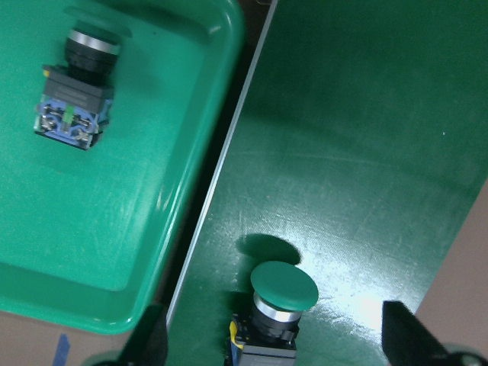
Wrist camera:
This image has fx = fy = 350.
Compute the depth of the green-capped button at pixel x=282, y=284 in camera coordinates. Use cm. 20.0
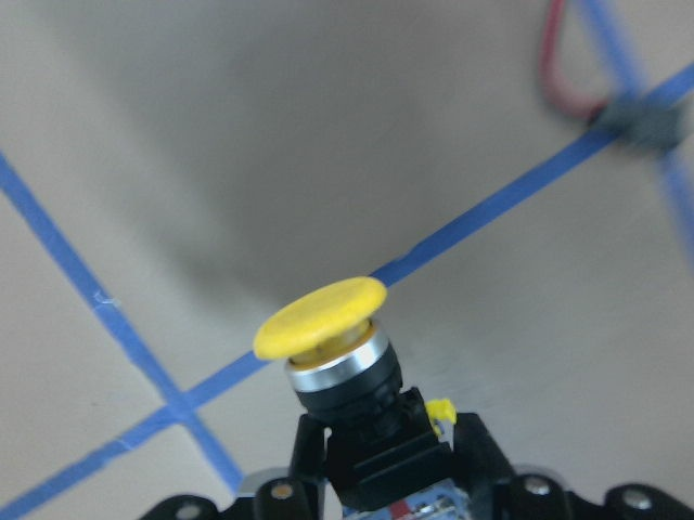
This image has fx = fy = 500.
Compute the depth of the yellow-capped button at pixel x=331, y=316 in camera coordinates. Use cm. 13.4
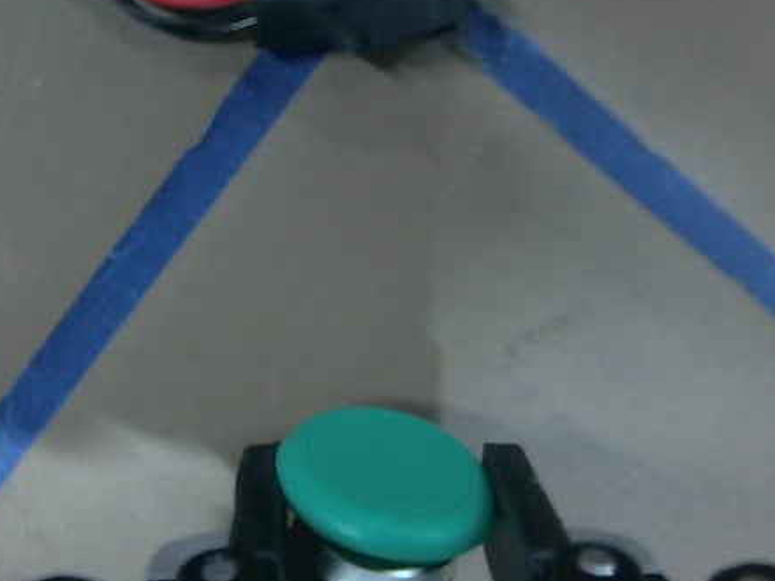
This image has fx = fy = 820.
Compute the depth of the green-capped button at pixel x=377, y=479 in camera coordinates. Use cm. 13.8
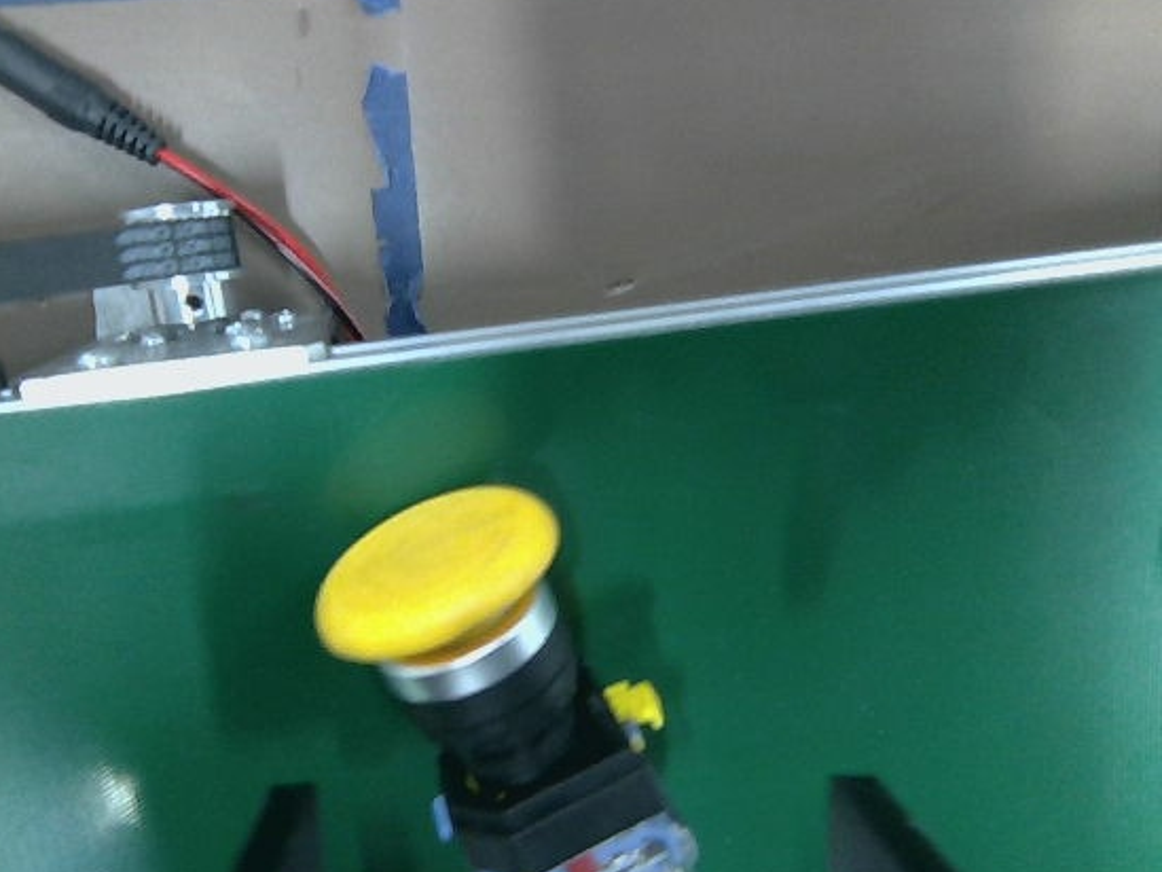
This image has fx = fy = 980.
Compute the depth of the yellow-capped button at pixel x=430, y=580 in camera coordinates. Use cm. 14.8
